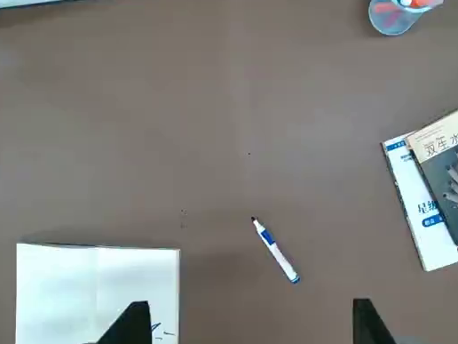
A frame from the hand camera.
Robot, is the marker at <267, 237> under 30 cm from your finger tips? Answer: Nope
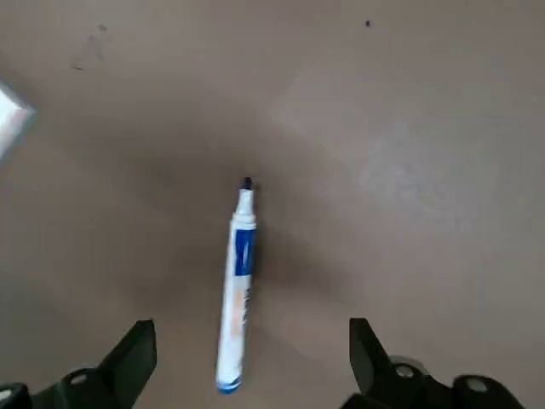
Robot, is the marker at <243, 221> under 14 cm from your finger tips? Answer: Yep
